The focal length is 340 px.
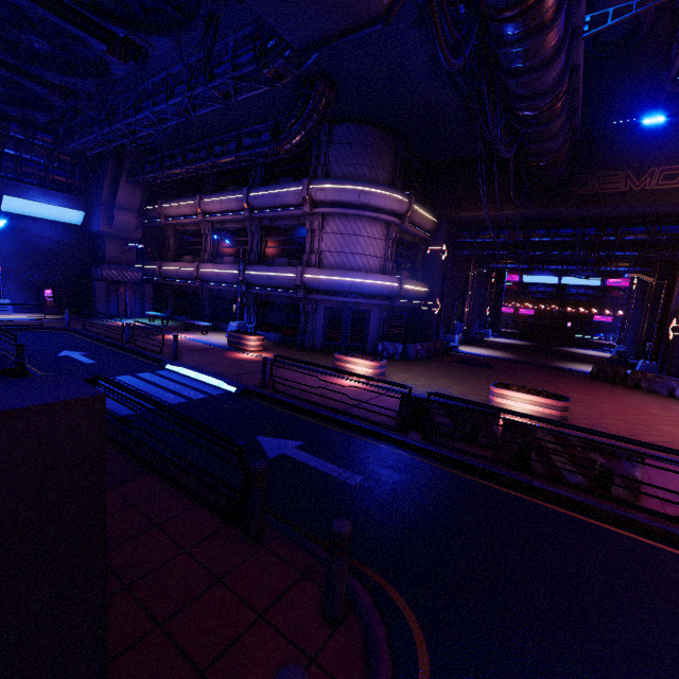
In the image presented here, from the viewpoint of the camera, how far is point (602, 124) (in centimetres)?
1702

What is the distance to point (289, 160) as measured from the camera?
20.5 m

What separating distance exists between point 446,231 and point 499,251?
4737 mm

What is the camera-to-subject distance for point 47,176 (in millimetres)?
23672

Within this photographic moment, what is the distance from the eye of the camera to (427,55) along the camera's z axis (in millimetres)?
12984

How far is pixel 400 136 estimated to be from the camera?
62.0ft

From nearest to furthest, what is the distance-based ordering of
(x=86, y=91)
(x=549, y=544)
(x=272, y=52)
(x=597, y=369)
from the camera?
(x=549, y=544) < (x=272, y=52) < (x=86, y=91) < (x=597, y=369)

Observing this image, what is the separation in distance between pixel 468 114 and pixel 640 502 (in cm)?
1751

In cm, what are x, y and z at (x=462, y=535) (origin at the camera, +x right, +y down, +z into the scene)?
(195, 311, 539)

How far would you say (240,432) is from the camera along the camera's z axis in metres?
8.43

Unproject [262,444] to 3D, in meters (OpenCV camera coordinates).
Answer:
(-1.79, 2.44, 7.91)

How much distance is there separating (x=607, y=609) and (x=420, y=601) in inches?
93.8

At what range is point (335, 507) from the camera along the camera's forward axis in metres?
5.81

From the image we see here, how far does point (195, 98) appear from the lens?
41.4ft

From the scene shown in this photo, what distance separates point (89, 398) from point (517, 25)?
12.2 metres

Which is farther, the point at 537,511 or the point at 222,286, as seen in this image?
the point at 222,286

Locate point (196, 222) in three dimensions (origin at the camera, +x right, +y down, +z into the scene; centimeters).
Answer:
(-1059, -870, 2520)

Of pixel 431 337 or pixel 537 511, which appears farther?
pixel 431 337

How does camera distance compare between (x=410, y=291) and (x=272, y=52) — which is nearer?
(x=272, y=52)

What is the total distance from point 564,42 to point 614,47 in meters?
12.3

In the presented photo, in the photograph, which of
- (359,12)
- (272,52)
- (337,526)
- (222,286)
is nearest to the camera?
(337,526)

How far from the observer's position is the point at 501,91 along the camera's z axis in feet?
38.1

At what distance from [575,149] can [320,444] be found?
2117cm
